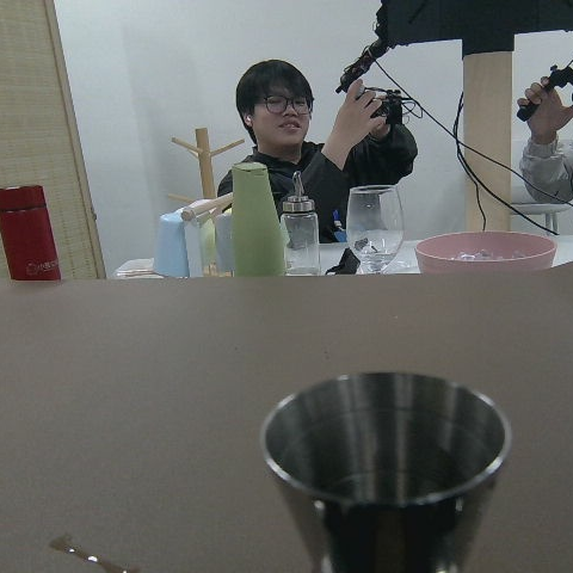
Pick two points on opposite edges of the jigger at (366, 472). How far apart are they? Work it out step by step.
Physical span ≈ 3.8 cm
Edge pixels: (273, 472), (497, 472)
Span in the image = 497 - 273 = 224 px
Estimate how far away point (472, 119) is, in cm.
114.6
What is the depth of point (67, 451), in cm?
32.8
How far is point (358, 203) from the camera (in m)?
0.70
